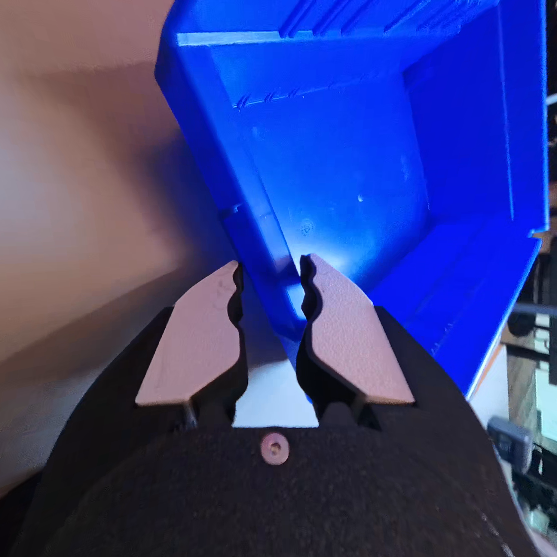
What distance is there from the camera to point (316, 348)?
0.248 ft

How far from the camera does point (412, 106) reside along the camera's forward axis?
278 mm

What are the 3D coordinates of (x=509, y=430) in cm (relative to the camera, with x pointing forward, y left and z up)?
(48.2, -45.4, -29.9)

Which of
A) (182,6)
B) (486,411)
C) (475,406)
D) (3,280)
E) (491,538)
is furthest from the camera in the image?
(486,411)

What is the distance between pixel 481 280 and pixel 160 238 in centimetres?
25.4

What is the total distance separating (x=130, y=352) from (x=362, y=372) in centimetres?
7.0

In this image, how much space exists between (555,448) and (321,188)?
24.056 ft

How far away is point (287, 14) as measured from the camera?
10.4cm

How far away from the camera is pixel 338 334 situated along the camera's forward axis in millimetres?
81

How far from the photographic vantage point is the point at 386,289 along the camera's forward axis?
24.0 centimetres

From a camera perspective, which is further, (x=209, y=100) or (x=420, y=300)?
(x=420, y=300)

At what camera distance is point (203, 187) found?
0.153 meters

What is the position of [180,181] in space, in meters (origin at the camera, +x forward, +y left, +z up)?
(0.145, 0.059, 0.059)

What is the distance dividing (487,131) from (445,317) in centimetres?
21.4

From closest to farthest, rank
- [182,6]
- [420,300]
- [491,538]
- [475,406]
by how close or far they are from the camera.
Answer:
1. [491,538]
2. [182,6]
3. [420,300]
4. [475,406]

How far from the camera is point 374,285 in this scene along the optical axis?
0.248 metres

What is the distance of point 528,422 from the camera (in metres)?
4.111

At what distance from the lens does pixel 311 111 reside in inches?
7.35

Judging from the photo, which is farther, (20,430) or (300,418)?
(300,418)

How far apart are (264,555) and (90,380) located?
0.131 m

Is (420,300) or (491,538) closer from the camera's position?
(491,538)

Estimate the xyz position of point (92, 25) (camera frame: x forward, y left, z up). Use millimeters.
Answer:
(118, 91, 124)

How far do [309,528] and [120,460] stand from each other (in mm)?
40
